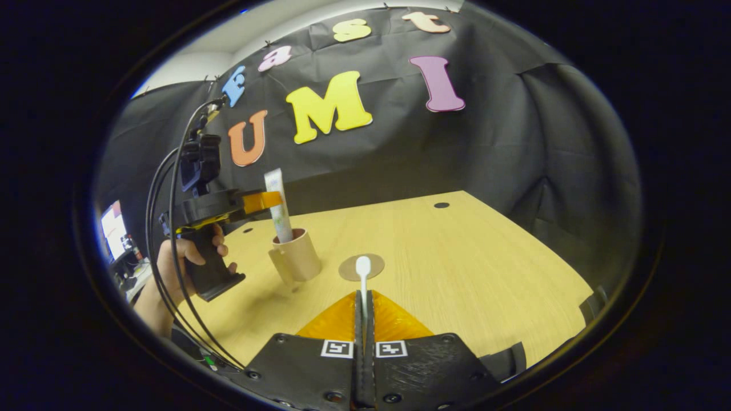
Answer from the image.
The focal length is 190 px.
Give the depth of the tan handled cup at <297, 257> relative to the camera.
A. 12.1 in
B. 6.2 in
A
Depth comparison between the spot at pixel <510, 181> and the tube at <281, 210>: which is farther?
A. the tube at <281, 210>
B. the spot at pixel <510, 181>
B
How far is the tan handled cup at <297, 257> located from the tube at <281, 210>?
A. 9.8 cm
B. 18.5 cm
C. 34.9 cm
A
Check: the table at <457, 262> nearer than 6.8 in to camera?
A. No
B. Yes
A
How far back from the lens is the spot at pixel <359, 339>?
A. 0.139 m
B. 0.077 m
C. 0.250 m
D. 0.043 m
B
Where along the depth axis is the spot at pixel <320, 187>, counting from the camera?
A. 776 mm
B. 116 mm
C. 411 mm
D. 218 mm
A
